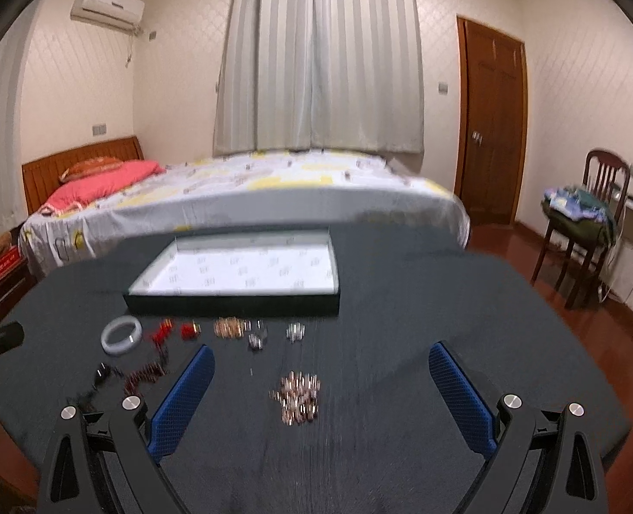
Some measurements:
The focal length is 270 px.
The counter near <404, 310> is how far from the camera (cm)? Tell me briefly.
The counter near <404, 310> appears at a camera distance of 33.6cm.

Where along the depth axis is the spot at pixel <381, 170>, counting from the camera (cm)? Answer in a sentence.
The camera sees the spot at pixel <381, 170> at a depth of 109.3cm.

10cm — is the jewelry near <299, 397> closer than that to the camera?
No

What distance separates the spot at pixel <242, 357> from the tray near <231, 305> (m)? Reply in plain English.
Straight-line distance, the spot at pixel <242, 357> to the tray near <231, 305>: 0.082m.

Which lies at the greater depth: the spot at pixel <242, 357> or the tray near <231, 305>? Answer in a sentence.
Between the spot at pixel <242, 357> and the tray near <231, 305>, the more distant from the lens is the tray near <231, 305>.

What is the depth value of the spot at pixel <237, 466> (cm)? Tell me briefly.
The depth of the spot at pixel <237, 466> is 15.7cm.

